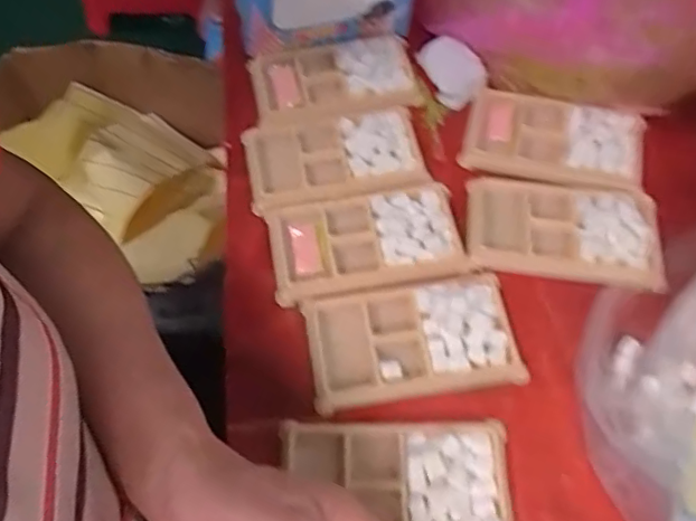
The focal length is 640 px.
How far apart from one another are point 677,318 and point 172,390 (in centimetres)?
31.2

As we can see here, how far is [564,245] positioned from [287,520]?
285 millimetres

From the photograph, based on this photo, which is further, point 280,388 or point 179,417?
point 280,388

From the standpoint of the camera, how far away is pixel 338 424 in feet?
1.316

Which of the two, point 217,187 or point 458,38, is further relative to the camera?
point 217,187

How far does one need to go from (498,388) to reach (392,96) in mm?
252

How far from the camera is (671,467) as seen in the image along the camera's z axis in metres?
0.348

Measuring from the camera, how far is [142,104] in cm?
123.1

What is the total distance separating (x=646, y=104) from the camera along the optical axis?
51.9cm

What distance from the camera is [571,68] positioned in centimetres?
50.3

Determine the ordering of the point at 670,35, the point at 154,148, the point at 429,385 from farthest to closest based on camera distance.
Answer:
the point at 154,148 → the point at 670,35 → the point at 429,385

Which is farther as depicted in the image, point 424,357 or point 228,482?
point 424,357

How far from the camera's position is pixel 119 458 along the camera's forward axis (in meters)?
0.312

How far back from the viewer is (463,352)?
421 mm

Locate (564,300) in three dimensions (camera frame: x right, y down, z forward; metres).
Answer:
(0.152, 0.028, 0.448)

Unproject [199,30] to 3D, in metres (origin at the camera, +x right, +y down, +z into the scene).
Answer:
(-0.370, -0.574, 1.594)

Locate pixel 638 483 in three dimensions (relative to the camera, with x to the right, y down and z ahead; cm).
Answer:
(16.5, 12.7, 36.3)

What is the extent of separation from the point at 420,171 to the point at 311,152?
89 millimetres

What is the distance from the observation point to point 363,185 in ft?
1.618

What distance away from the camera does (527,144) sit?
0.502 metres

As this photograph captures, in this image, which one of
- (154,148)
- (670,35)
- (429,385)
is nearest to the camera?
(429,385)

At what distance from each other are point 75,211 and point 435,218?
0.808ft

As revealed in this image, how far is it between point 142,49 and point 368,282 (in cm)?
90.0
